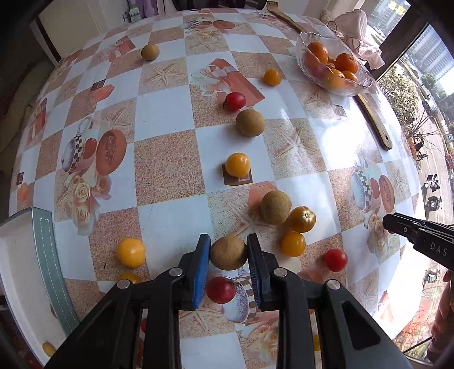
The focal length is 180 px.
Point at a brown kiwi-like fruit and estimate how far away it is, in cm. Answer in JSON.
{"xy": [249, 121], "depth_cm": 14.5}
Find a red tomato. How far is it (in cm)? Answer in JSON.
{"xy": [220, 288], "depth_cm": 11.8}
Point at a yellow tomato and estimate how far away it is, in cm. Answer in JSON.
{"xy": [294, 242], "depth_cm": 13.2}
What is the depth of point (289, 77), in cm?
19.1
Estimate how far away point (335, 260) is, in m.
0.131
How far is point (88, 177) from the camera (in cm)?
14.3
